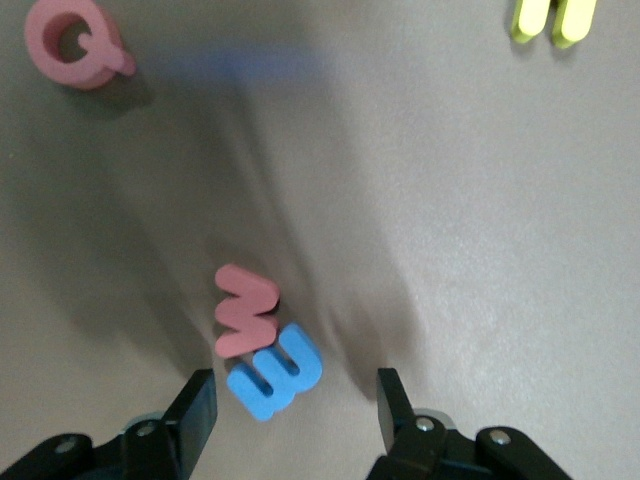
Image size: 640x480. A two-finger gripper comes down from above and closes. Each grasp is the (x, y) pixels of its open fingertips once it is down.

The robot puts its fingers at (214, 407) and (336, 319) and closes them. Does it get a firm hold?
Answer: Yes

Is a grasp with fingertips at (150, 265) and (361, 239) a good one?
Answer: No

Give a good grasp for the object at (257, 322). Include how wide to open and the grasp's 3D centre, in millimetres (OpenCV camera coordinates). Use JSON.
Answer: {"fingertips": [[216, 386], [328, 332]], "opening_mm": 52, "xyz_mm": [-21, 48, 157]}

